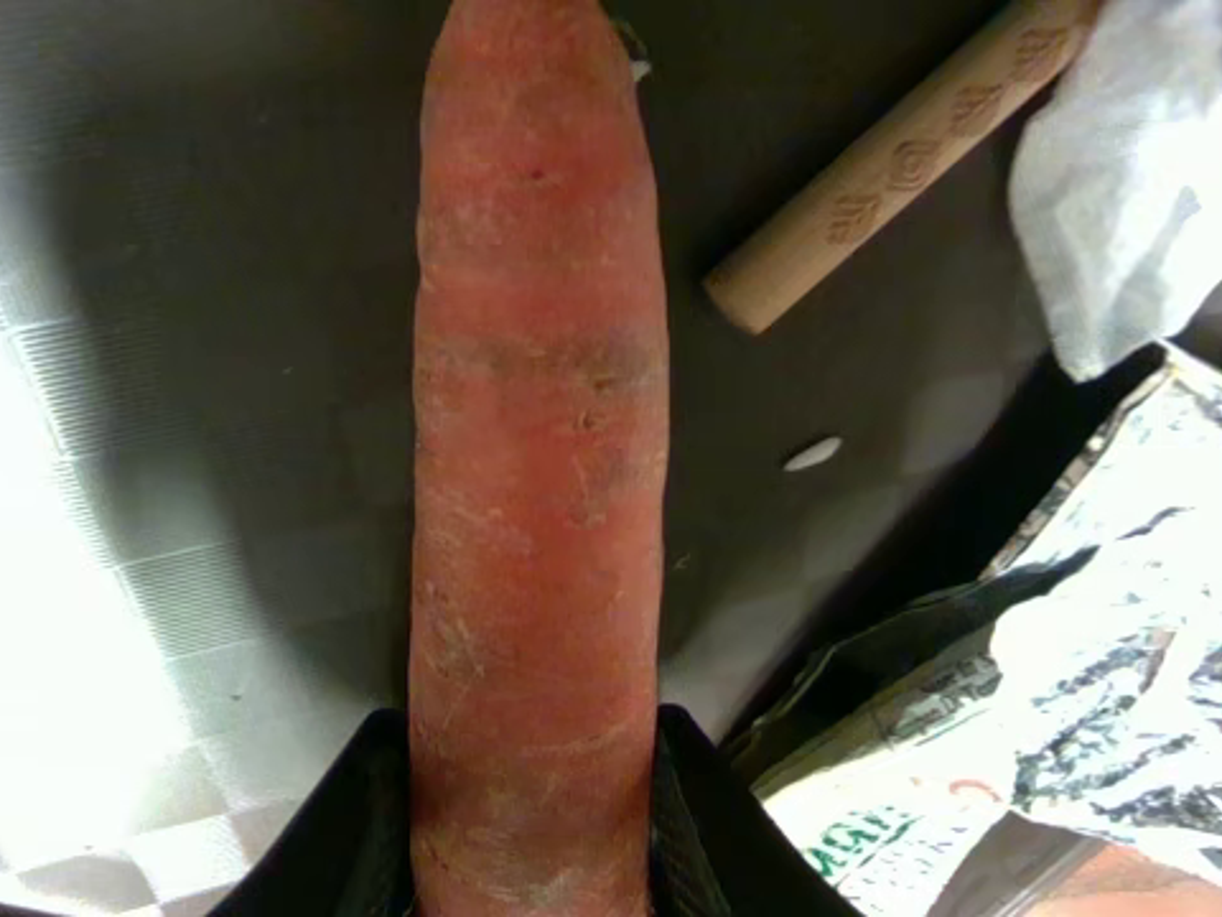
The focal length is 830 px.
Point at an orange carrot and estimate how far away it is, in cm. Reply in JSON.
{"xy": [533, 383], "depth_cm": 7.0}
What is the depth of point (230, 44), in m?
0.064
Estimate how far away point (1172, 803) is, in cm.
11.8
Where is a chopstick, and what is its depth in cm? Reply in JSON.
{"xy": [897, 166], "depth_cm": 7.7}
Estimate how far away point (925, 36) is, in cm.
7.7
